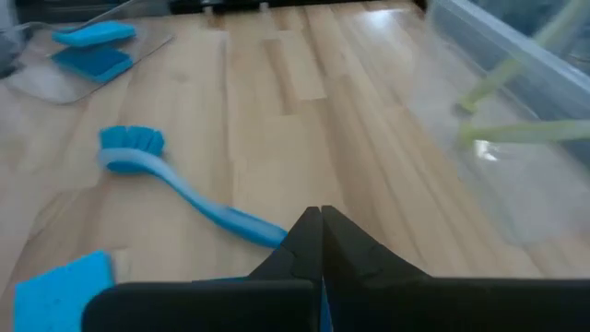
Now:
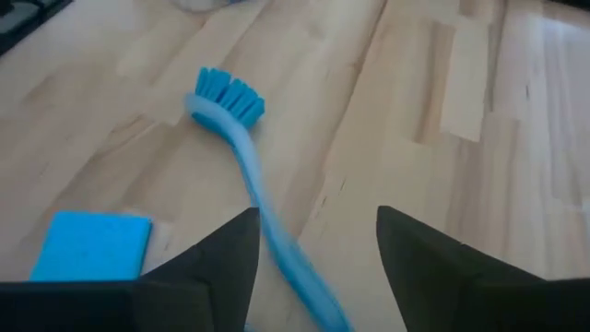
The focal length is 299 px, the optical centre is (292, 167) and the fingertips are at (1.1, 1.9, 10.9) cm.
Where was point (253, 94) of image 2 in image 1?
[149, 131]
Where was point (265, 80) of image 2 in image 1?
[156, 122]
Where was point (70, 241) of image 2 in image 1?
[38, 299]
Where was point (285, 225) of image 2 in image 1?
[220, 206]
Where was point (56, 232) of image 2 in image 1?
[20, 301]
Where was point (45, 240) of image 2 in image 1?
[15, 309]
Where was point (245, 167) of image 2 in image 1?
[170, 181]
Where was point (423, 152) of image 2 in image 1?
[294, 119]
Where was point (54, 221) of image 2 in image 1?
[14, 294]
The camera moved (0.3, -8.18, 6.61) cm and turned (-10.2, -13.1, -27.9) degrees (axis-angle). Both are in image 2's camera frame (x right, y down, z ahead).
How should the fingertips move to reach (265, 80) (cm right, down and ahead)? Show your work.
Same point in image 1: (156, 122)
Lens distortion: small
With the camera's turn undone = (156, 122) rotated by (10.2, 13.1, 27.9) degrees = (273, 29)
Parallax in y = 29 − 80 = -51 px
Pixels from centre = 29 − 167 = -138 px
Depth = (focal length × move down − pixels from centre × move ahead) ÷ parallax = (299 × (-8.18) − (-138) × 6.61) ÷ (-51) = (-2445.82 − (-912.18)) ÷ (-51) = -1533.64 ÷ (-51) = 30.1 cm
Right of the camera = (x − centre x) × depth ÷ focal length = (265 − 292) × 30.1 ÷ 299 = -2.7 cm
Down from the camera = (y − centre y) × depth ÷ focal length = (80 − 167) × 30.1 ÷ 299 = -8.8 cm
From the fingertips = (right, down, depth) − fingertips = (-2.7, -8.8, 30.1) − (1.1, 1.9, 10.9) = (-3.8, -10.7, 19.2) cm
Between the fingers? no
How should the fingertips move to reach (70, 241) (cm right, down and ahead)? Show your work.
Same point in image 1: (38, 299)
Lens distortion: small
With the camera's turn undone = (38, 299) rotated by (10.2, 13.1, 27.9) degrees = (127, 132)
Parallax in y = 132 − 241 = -109 px
Pixels from centre = 132 − 167 = -35 px
Depth = (focal length × move down − pixels from centre × move ahead) ÷ parallax = (299 × (-8.18) − (-35) × 6.61) ÷ (-109) = (-2445.82 − (-231.35)) ÷ (-109) = -2214.47 ÷ (-109) = 20.3 cm
Right of the camera ≈ -15.2 cm
Down from the camera ≈ 5.1 cm
From the fingertips = (right, down, depth) − fingertips = (-15.2, 5.1, 20.3) − (1.1, 1.9, 10.9) = (-16.3, 3.2, 9.4) cm
Between the fingers? no
